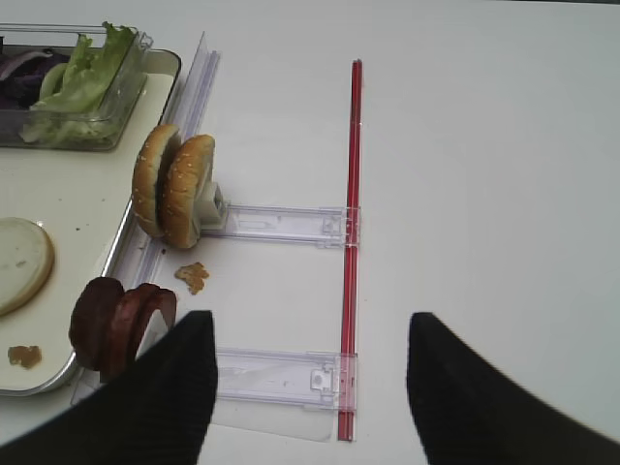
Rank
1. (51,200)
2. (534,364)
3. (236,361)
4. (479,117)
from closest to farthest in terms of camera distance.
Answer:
1. (236,361)
2. (534,364)
3. (51,200)
4. (479,117)

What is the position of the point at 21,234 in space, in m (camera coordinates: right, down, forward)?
(-0.227, 0.013, 0.372)

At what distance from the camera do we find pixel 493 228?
395 millimetres

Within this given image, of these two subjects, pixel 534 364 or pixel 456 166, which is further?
pixel 456 166

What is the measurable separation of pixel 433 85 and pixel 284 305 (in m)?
0.290

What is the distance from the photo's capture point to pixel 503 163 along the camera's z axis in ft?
1.433

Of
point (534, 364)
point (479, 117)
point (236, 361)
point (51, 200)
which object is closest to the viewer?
point (236, 361)

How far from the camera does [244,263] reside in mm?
377

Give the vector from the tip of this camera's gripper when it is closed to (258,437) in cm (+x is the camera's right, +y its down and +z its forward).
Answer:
(-3.2, 10.4, 15.7)

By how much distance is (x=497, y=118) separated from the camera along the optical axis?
1.544 feet

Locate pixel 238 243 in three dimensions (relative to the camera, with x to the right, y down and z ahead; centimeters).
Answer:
(-6.1, 2.1, 38.7)

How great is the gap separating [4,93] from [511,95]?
1.626ft

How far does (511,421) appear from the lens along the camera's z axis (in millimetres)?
69

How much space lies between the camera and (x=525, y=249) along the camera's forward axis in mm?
384

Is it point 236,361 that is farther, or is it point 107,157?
point 107,157

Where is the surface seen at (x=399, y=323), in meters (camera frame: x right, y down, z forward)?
(0.057, 0.069, 0.311)

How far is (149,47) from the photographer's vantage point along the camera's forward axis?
48.6cm

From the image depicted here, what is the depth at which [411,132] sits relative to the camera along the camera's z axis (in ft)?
1.503

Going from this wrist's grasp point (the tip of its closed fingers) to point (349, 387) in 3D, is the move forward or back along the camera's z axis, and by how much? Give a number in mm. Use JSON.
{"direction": "forward", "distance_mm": 197}

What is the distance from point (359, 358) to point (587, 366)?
161 millimetres

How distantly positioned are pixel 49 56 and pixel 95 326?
1.059 feet

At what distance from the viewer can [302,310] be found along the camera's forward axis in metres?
0.354

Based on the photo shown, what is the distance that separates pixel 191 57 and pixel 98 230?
23.6cm

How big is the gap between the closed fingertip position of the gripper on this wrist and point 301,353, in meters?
0.224

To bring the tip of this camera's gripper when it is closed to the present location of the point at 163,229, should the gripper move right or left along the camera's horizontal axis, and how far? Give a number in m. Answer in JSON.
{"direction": "left", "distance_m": 0.109}

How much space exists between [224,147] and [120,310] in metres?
0.207

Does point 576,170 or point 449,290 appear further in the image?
point 576,170
